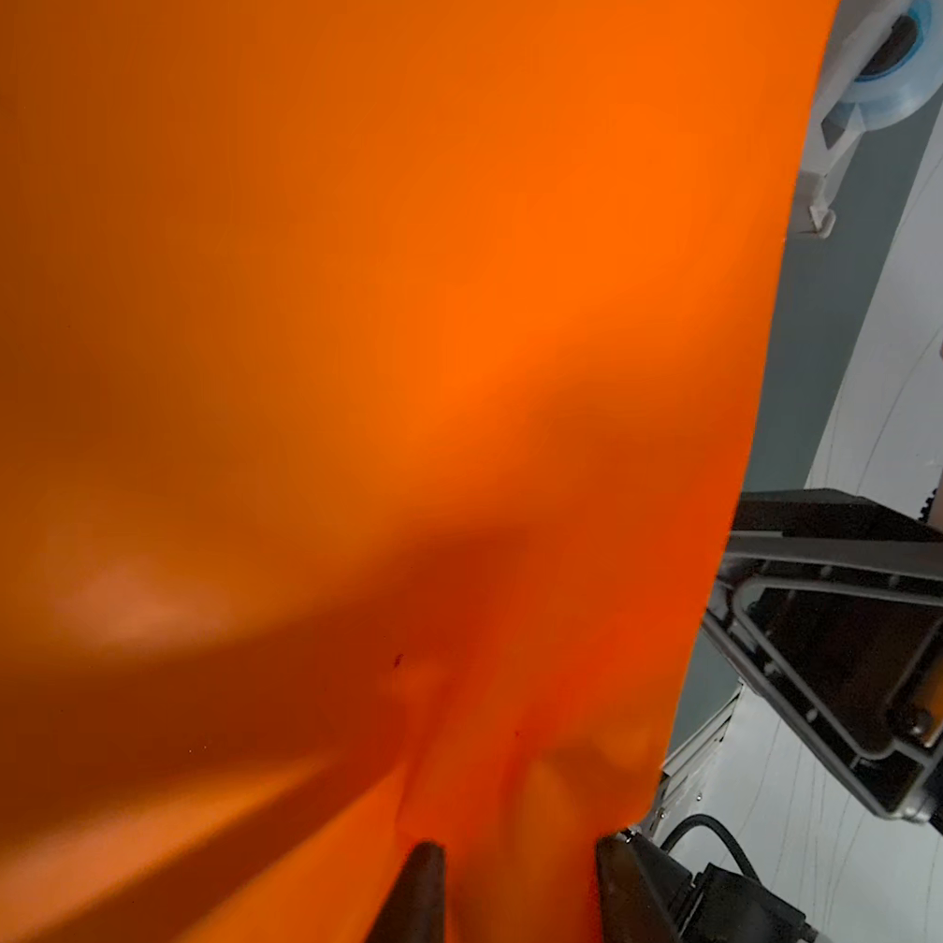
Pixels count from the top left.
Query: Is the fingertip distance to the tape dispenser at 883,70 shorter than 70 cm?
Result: yes
